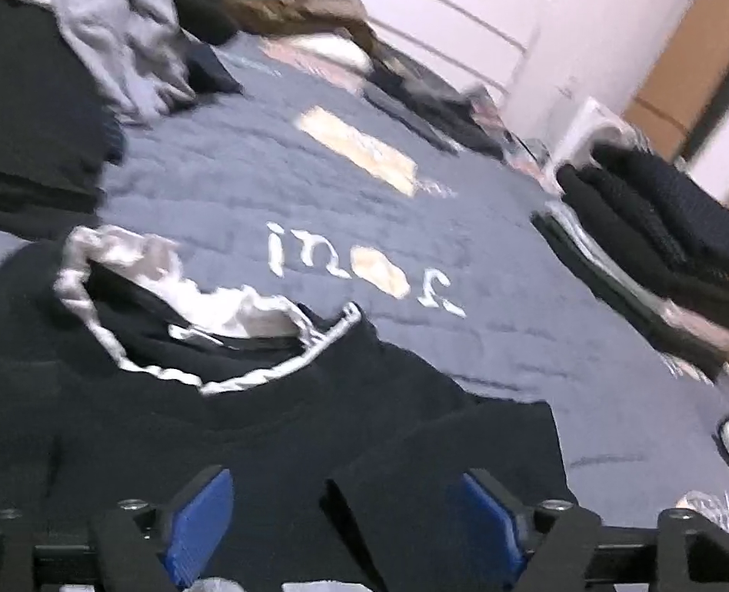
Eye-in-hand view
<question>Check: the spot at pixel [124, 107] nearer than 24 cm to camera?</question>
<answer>no</answer>
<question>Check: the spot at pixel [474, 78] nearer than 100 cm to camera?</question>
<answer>no</answer>
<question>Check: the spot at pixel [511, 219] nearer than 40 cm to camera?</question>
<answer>no</answer>
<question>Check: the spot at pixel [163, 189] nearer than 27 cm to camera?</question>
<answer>no</answer>
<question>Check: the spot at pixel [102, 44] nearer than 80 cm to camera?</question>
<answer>yes</answer>
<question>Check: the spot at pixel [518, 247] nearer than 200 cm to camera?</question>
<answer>yes</answer>
